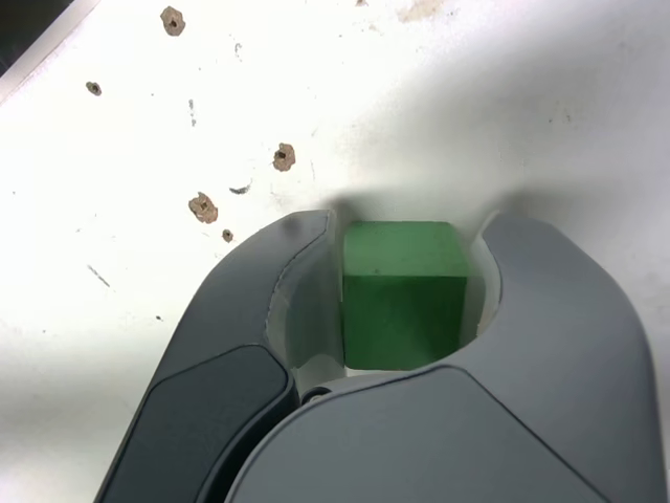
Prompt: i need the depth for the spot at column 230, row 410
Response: Approx. 2.5 in.

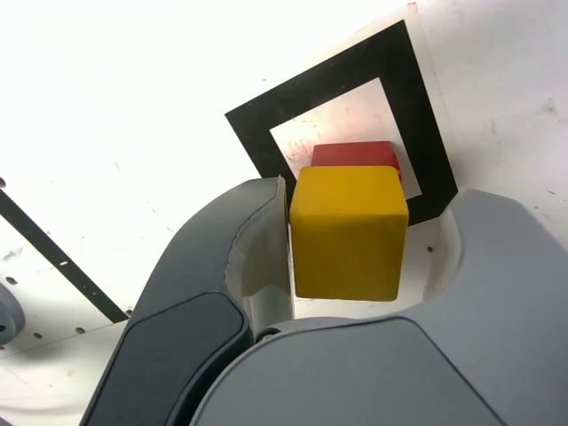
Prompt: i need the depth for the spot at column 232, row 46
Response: Approx. 6.6 in.

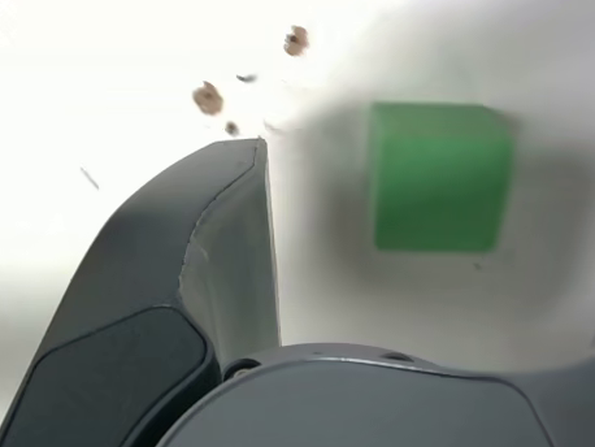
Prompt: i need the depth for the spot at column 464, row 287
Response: Approx. 9.0 in.

